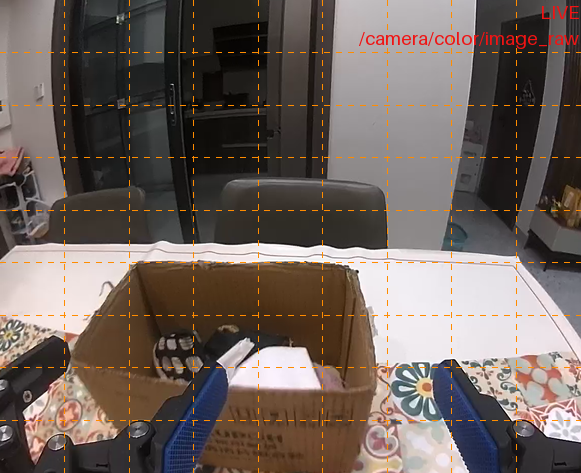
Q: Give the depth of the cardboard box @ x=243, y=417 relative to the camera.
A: Approximately 186 millimetres.
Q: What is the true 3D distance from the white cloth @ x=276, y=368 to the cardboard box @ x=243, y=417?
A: Approximately 70 millimetres.
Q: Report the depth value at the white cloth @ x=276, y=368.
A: Approximately 252 millimetres.
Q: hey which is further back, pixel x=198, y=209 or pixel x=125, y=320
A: Pixel x=198, y=209.
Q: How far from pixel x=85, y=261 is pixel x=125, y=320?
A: Approximately 476 millimetres.
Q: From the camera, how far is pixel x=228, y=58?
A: Approximately 3135 millimetres.
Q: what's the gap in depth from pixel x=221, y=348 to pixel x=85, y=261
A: Approximately 349 millimetres.
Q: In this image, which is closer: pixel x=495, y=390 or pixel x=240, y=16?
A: Pixel x=495, y=390.
